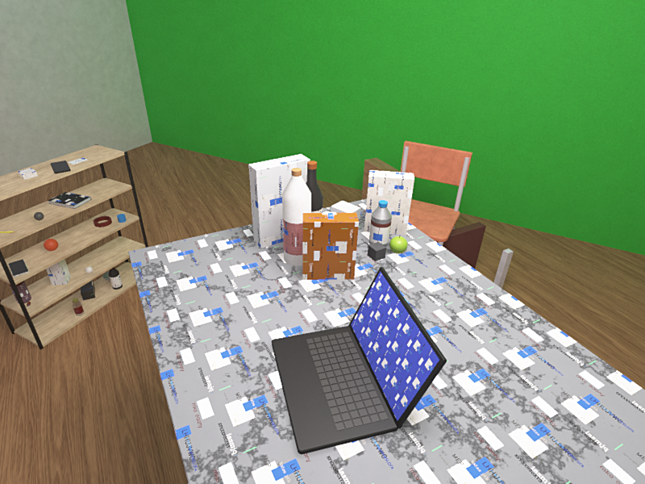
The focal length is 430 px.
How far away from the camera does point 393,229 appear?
5.056 feet

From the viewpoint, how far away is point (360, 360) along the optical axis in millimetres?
1017

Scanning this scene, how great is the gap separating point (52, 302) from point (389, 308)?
2.053 m

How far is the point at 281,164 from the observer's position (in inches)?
53.01

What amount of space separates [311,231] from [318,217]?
4.5 centimetres

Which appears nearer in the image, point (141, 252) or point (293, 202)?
point (293, 202)

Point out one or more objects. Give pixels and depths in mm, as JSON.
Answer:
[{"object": "laptop", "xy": [357, 372], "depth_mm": 987}, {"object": "box", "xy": [270, 196], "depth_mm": 1372}, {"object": "bottle", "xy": [294, 216], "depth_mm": 1273}]

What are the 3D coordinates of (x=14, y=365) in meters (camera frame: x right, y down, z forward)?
(-1.571, 0.628, 2.175)

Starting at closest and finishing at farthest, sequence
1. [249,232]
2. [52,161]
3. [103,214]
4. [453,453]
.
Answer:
[453,453] < [249,232] < [52,161] < [103,214]

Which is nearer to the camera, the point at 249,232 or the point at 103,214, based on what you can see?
the point at 249,232

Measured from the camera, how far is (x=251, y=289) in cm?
125.6

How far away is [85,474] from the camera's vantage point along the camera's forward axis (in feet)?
5.607

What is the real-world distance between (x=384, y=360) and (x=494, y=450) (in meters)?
0.271

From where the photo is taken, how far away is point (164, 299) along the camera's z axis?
1.209 metres

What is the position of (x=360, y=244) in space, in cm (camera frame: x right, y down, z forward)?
(13.4, 0.7, 149.0)

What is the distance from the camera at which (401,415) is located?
2.829ft

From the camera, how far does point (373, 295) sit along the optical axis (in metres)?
1.044

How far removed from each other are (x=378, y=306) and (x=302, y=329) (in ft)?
0.742
